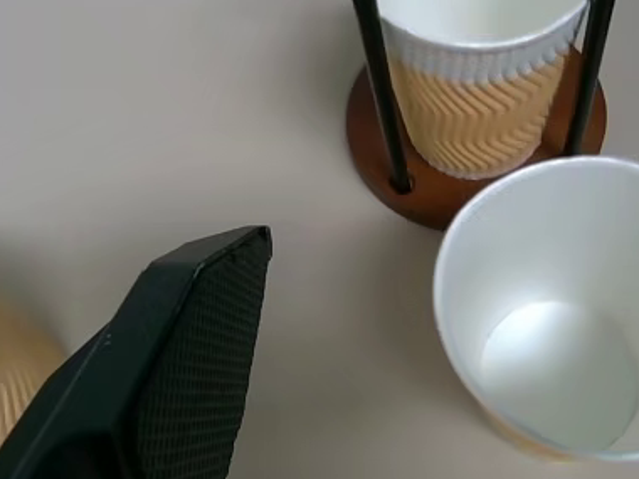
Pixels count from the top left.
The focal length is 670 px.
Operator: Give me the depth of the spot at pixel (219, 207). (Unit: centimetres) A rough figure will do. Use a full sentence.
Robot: In camera coordinates, the spot at pixel (219, 207) has a depth of 28 centimetres.
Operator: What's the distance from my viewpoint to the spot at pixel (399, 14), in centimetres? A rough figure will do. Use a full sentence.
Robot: Looking through the camera, the spot at pixel (399, 14) is about 21 centimetres away.
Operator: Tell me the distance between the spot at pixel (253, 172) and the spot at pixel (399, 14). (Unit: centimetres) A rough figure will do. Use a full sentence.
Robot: The real-world distance between the spot at pixel (253, 172) and the spot at pixel (399, 14) is approximately 10 centimetres.
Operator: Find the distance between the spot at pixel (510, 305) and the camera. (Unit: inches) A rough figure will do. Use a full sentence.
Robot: The estimated depth of the spot at pixel (510, 305) from the camera is 9 inches.
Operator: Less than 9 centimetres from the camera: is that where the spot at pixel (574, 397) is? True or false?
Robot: False.
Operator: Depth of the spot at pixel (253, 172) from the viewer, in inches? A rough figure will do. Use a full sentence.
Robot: From the lens, the spot at pixel (253, 172) is about 11 inches away.
